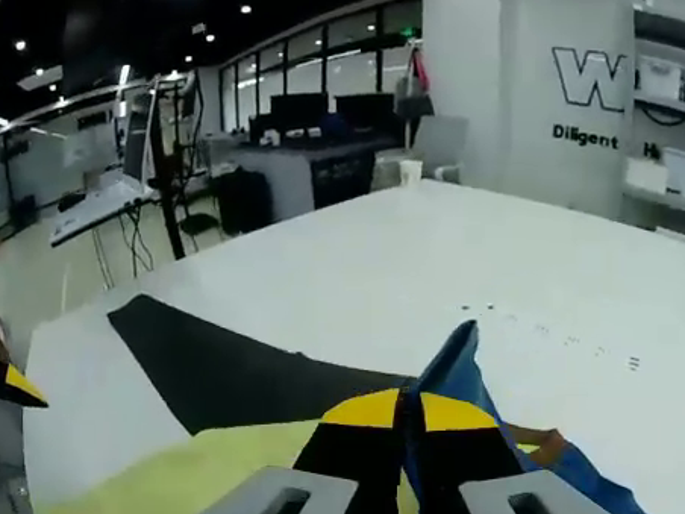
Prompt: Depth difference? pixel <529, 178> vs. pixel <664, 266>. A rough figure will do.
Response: about 177 cm

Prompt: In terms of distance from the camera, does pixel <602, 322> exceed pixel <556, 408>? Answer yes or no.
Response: yes

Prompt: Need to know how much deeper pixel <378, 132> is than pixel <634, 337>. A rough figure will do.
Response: about 239 cm

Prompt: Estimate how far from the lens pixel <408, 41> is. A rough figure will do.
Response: about 298 cm

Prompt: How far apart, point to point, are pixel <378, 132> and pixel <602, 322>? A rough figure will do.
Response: about 263 cm

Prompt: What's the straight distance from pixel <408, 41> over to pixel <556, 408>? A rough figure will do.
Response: about 380 cm

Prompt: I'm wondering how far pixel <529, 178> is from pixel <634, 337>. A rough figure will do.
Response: about 232 cm

